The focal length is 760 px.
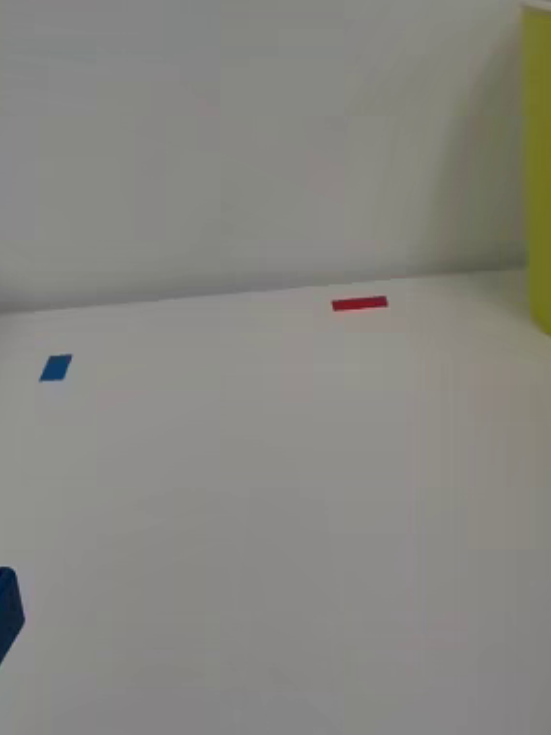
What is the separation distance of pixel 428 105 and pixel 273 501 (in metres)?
0.346

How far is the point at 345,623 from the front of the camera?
1.172ft

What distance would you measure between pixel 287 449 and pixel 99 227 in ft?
0.943

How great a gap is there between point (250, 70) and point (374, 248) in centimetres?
17.9

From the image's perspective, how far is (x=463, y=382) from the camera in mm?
520

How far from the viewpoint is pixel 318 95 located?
590 mm

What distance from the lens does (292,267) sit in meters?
0.666

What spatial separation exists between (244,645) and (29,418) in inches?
10.12

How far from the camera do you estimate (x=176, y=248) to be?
657mm

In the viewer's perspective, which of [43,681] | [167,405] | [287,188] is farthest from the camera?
[287,188]

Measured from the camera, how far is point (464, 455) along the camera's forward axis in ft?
1.488

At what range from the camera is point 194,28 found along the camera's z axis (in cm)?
56.5

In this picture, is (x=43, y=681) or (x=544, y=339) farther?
(x=544, y=339)

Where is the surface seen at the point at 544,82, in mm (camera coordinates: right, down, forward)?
(168, -179, 467)

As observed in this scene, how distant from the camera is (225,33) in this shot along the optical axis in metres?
0.566

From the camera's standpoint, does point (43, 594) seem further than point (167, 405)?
No

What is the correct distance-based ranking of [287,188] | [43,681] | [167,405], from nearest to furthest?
[43,681] → [167,405] → [287,188]

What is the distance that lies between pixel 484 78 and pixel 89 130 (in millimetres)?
312

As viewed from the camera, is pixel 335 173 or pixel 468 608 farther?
pixel 335 173

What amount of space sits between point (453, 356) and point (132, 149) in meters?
0.302

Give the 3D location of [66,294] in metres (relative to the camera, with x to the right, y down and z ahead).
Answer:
(-0.184, -0.064, 0.680)

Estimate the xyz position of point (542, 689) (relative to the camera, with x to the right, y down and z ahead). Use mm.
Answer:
(114, 137, 317)

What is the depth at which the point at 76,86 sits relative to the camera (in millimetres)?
587
